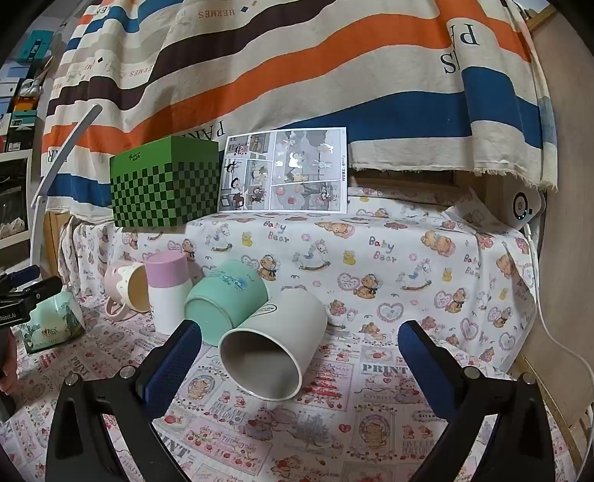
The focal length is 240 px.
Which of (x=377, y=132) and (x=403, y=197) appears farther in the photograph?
(x=403, y=197)

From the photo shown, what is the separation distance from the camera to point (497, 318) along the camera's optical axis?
24.5 centimetres

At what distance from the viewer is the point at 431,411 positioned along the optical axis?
0.509 feet

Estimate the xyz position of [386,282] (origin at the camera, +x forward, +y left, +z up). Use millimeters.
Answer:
(279, -113, -52)

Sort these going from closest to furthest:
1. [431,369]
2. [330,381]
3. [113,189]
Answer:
[431,369], [330,381], [113,189]

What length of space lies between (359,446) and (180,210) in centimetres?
36.1

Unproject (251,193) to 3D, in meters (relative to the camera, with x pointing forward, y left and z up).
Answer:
(0.404, 0.079, 0.084)

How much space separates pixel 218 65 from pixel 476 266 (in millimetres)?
566

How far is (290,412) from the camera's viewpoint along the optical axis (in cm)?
17.6

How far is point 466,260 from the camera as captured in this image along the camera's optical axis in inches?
9.75

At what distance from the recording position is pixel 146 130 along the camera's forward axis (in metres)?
0.37

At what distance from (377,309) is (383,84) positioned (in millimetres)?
320

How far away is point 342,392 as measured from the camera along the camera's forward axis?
0.656 feet

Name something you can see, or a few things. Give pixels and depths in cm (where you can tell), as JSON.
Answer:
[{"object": "mint green cup", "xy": [224, 301], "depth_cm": 25.1}, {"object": "pink-and-white mug", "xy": [126, 288], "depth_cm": 29.8}, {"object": "pale grey-white mug", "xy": [274, 346]}, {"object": "comic sheet", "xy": [284, 170], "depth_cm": 39.7}, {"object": "cable", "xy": [580, 358]}, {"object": "mint tissue pack", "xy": [51, 321]}]

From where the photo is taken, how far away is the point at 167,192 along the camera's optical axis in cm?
30.3

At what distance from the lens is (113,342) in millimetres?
240

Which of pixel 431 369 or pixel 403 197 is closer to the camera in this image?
pixel 431 369

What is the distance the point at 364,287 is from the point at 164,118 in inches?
18.63
